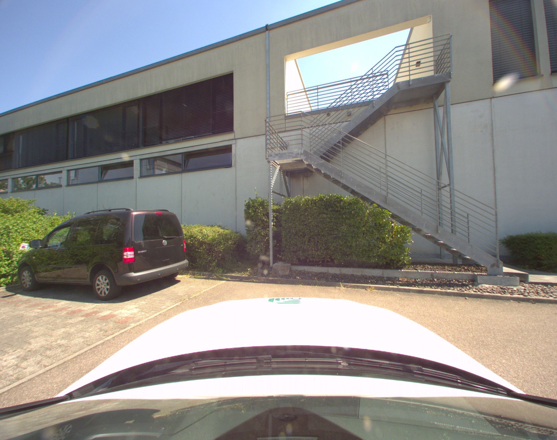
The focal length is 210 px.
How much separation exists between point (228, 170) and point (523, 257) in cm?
976

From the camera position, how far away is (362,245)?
5.12m

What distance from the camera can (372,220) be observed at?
503 cm

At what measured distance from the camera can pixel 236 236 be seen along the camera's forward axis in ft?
22.5

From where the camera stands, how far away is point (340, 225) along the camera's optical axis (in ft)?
17.6

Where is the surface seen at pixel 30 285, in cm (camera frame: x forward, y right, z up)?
(495, -600, -157)

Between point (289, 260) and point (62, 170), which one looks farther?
point (62, 170)

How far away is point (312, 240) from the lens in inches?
218

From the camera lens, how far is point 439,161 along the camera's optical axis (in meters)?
6.33

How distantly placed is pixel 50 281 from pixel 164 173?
6210mm

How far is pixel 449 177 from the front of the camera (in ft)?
21.4

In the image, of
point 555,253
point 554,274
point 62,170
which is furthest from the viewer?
point 62,170

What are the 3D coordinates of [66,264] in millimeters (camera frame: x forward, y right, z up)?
(4564, -4731, -985)

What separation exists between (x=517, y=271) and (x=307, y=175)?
6142mm

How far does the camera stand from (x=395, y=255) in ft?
16.1

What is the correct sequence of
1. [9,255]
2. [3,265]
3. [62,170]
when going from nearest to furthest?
[3,265] < [9,255] < [62,170]

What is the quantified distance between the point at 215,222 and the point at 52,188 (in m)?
11.9

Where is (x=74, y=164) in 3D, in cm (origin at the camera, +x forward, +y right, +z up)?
(1205, -1203, 309)

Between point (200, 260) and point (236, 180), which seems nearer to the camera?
point (200, 260)

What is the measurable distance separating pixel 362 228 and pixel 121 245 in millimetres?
5206

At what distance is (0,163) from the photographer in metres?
14.9

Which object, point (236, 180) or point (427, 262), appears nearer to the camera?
point (427, 262)

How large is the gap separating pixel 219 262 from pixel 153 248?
1934 mm
